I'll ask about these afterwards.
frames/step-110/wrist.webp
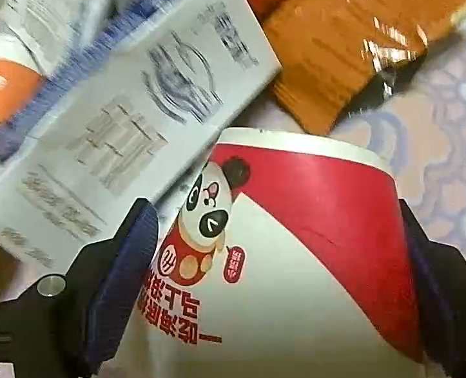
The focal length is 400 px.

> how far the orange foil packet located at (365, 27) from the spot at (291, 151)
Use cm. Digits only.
9.6
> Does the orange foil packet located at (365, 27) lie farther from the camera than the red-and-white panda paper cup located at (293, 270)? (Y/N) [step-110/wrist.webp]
Y
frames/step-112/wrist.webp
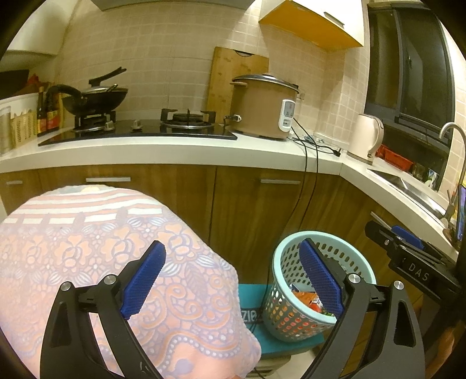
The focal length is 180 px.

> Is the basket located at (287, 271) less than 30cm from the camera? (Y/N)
N
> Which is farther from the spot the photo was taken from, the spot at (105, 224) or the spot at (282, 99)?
spot at (282, 99)
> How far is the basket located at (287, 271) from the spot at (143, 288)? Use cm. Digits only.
48.1
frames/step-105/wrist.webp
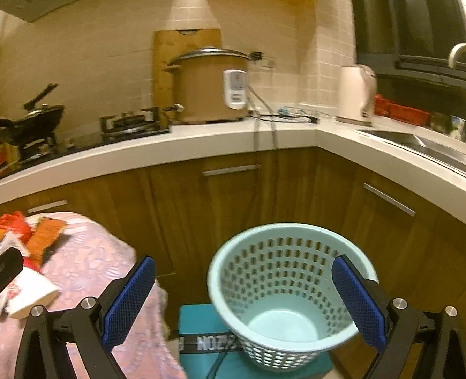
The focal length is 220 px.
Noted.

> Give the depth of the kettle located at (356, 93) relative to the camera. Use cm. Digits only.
63.8
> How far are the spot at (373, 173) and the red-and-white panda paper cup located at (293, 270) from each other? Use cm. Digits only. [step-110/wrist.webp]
3.0
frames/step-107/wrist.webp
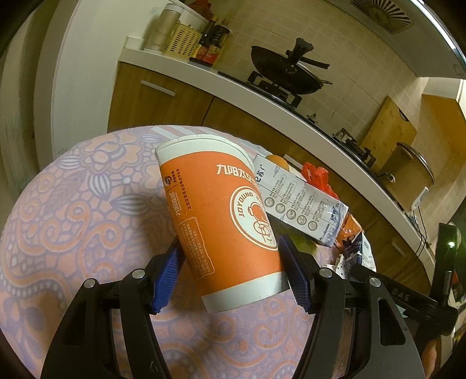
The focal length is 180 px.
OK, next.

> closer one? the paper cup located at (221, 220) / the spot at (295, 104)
paper cup located at (221, 220)
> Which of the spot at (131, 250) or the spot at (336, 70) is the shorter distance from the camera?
spot at (131, 250)
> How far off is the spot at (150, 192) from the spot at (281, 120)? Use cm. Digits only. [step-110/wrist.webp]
6.6
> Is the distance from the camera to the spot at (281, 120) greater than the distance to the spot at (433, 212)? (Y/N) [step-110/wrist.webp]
Y
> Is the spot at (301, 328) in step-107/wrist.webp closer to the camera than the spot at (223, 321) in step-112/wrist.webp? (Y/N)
Y
